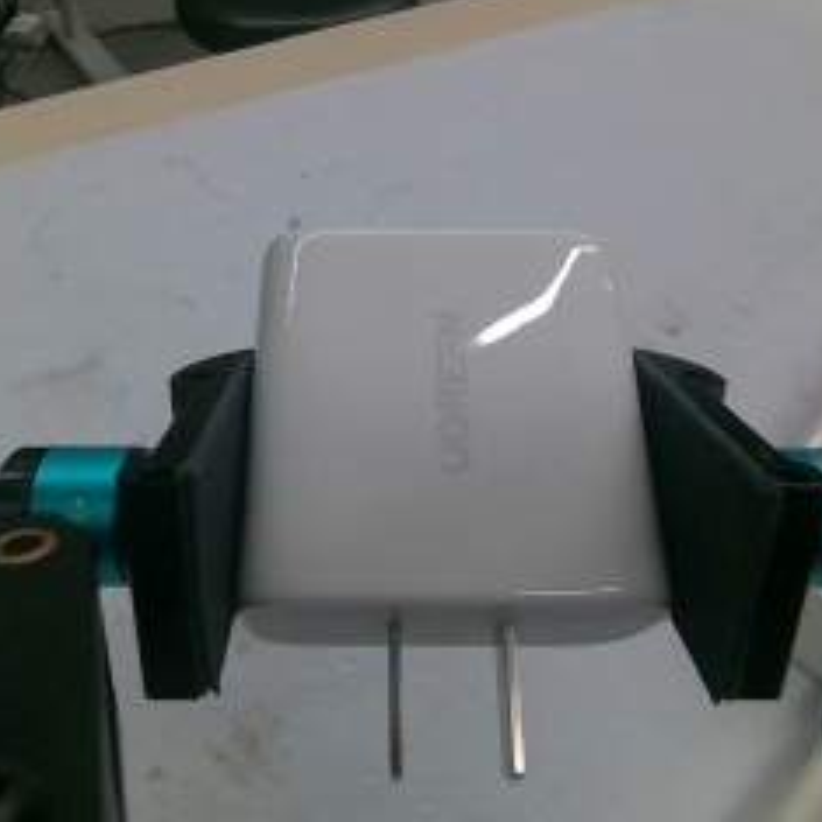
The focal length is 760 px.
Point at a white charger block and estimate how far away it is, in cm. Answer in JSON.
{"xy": [449, 498], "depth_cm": 9.4}
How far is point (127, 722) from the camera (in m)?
0.18
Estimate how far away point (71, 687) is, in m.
0.06
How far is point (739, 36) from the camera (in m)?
0.43
